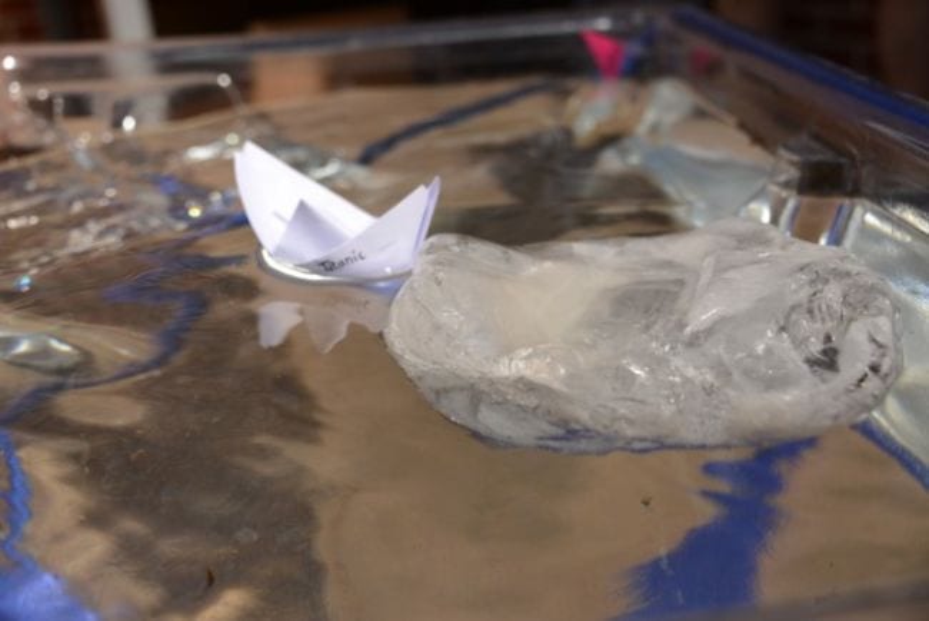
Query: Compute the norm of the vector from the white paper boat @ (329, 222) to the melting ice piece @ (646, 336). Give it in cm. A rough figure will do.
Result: 17 cm
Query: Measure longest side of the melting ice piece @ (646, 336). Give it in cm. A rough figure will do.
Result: 17 cm
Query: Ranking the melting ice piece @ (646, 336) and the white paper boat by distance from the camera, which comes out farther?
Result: the white paper boat
